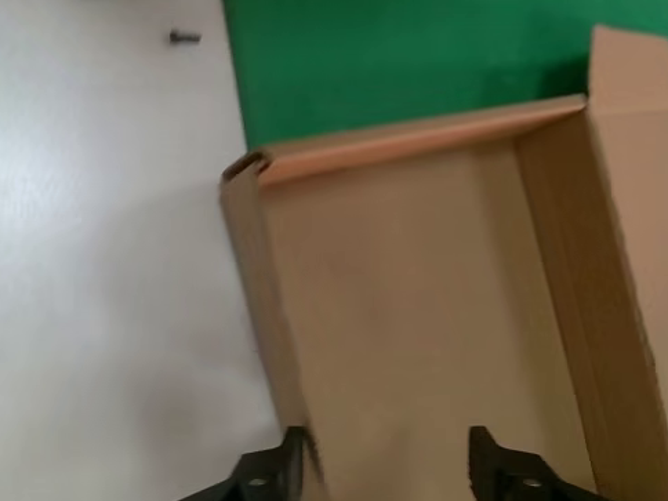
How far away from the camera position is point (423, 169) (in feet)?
0.920

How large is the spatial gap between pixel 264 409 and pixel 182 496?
4.6cm

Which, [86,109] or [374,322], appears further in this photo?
[374,322]

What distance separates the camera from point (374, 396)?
0.257 m

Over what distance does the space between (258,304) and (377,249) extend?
6.9 centimetres

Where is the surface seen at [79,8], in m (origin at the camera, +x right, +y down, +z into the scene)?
(-0.102, -0.097, 0.216)

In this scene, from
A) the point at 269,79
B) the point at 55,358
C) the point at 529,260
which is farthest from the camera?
the point at 529,260

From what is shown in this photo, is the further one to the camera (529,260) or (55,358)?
(529,260)

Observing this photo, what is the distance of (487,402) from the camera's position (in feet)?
0.948

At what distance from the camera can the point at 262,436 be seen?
237mm

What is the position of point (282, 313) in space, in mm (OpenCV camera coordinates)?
(-19, 23, 197)

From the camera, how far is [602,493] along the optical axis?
0.317 meters

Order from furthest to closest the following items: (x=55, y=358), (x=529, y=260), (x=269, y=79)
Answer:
(x=529, y=260), (x=269, y=79), (x=55, y=358)

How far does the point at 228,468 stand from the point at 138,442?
0.129ft

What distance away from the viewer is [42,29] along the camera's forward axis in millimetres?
208

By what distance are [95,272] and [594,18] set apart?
13.40 inches

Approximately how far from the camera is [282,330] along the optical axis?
202mm

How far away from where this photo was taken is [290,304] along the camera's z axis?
0.242 metres

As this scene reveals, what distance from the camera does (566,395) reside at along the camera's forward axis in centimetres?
31.6

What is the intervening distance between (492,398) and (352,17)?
213mm

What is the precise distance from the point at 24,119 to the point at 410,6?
0.197m

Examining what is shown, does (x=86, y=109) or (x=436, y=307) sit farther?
(x=436, y=307)

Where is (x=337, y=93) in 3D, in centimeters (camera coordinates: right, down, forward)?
(0.2, -7.8, 26.6)
